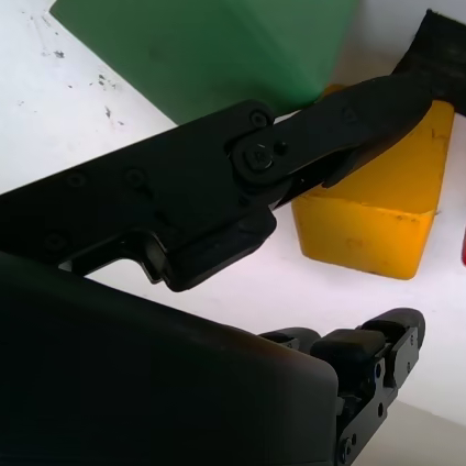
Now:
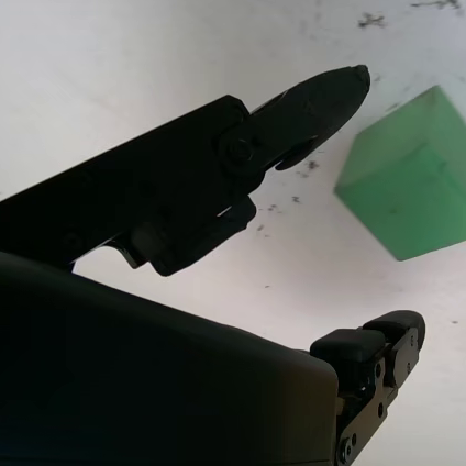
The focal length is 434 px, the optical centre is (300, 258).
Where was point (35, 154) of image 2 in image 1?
out of view
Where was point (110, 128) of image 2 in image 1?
out of view
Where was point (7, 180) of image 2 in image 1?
out of view
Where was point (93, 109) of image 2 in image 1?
out of view
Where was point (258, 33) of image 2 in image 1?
out of view
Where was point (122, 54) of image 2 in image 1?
out of view
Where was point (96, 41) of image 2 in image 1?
out of view
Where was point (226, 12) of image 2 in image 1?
out of view
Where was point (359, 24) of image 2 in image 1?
out of view
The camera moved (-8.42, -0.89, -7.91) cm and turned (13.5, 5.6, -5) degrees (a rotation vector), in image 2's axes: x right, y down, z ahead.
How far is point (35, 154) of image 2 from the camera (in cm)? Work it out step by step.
Match in image 1: out of view, so can't triangulate
Estimated depth ≈ 30.8 cm
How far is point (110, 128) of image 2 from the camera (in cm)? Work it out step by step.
Match in image 1: out of view, so can't triangulate
Estimated depth ≈ 26.5 cm
